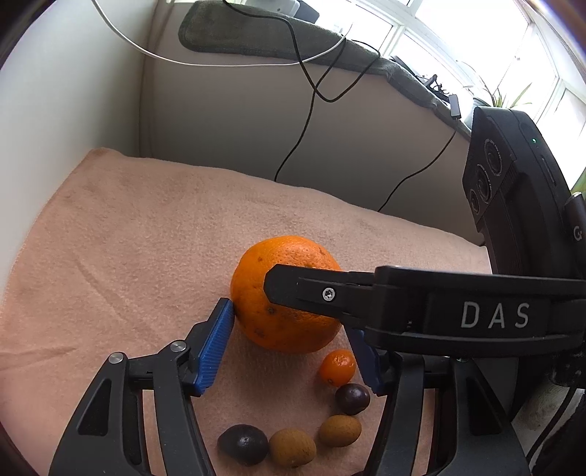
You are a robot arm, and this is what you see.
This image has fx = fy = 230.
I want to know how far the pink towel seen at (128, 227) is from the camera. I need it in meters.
0.147 meters
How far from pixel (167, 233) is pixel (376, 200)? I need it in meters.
0.409 meters
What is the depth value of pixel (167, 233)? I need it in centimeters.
15.9 centimeters
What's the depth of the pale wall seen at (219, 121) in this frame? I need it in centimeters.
30.0 centimeters
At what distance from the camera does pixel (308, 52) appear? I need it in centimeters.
22.6 centimeters
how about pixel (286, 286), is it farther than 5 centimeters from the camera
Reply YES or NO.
YES
